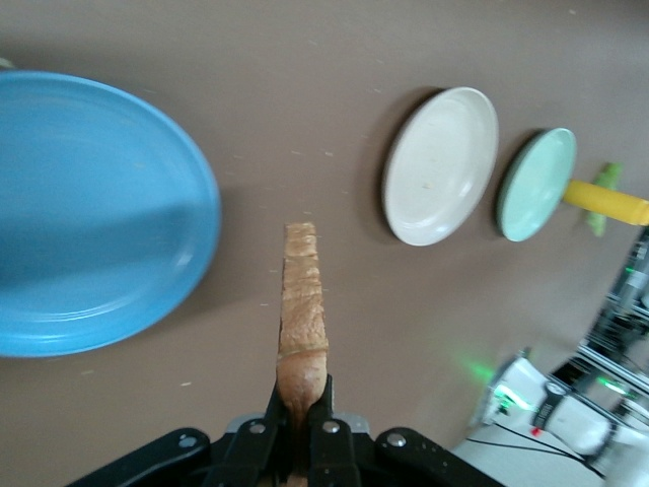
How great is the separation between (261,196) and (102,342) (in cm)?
18.0

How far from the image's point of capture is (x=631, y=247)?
1.400m

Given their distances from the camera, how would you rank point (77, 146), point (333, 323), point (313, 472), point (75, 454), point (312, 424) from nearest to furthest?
point (313, 472) < point (312, 424) < point (77, 146) < point (75, 454) < point (333, 323)

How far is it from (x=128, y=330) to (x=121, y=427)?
0.448ft

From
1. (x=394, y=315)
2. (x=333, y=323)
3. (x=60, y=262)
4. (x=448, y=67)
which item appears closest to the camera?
(x=60, y=262)

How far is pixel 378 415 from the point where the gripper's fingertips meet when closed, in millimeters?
624

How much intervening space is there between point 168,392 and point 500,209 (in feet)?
1.799

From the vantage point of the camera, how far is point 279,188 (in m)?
0.380

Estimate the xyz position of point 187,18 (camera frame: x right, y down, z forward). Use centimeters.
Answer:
(-9.9, -16.0, 27.3)

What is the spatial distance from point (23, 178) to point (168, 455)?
234 millimetres

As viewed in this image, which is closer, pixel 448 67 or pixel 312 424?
pixel 312 424

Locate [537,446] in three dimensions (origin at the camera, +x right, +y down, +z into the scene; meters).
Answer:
(0.613, 0.580, 1.137)

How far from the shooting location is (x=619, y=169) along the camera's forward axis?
2.936ft

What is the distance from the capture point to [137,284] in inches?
12.70

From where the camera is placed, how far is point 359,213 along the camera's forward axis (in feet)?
1.517

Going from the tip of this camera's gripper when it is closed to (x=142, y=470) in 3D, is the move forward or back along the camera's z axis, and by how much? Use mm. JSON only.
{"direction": "back", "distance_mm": 68}

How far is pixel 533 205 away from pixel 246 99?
0.600 m

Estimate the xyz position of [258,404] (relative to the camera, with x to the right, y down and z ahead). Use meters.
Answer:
(-0.090, 0.200, 0.502)

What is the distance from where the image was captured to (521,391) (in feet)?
3.522

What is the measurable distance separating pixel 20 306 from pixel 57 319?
25 millimetres

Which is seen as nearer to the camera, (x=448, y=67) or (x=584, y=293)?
(x=448, y=67)

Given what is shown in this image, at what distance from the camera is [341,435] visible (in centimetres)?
11.3

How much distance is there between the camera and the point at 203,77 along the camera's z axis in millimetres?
296

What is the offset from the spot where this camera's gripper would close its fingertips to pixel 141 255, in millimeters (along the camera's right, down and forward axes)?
(-140, -56, 152)

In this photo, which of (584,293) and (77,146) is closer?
(77,146)

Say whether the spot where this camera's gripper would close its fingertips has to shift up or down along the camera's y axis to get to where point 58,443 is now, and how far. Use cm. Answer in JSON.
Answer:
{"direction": "down", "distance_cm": 11.5}

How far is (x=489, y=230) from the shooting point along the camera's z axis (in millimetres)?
680
